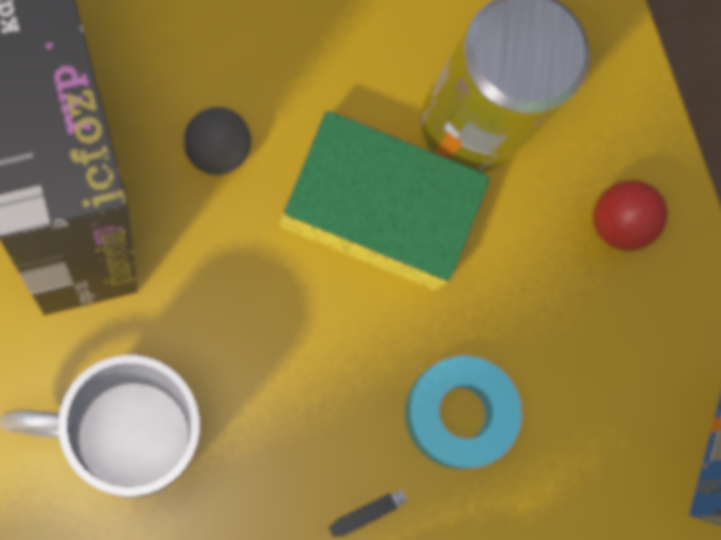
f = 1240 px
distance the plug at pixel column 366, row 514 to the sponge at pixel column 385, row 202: 18.3 cm
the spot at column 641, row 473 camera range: 75.9 cm
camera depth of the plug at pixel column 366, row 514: 72.2 cm
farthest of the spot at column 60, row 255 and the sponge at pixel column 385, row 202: the sponge at pixel column 385, row 202
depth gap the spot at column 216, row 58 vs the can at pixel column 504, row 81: 10.7 cm
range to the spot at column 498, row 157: 74.6 cm
